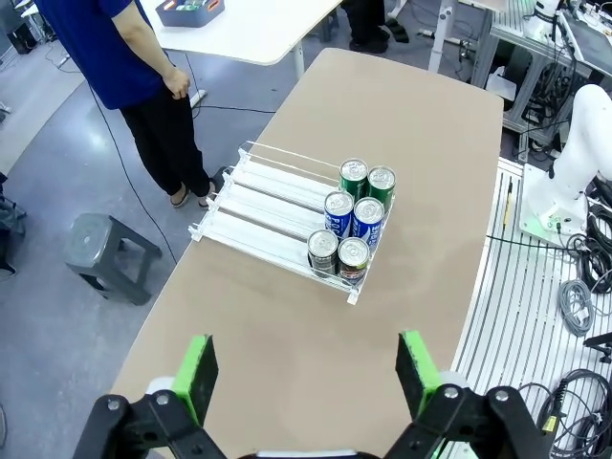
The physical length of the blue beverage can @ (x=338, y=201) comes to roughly 8.8 centimeters.
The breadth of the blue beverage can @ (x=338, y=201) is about 4.4 centimeters.
